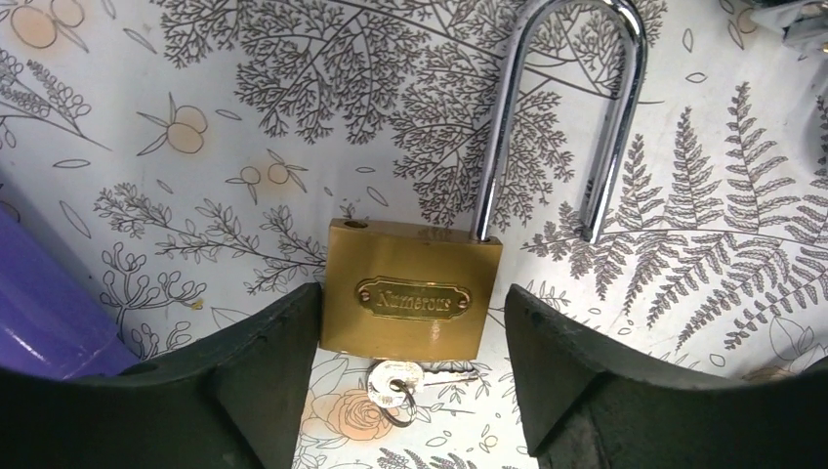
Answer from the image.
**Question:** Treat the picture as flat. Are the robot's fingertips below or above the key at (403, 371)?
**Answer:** Above

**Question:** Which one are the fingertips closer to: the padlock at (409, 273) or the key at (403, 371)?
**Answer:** The padlock

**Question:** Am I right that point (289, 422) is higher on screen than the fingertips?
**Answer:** No

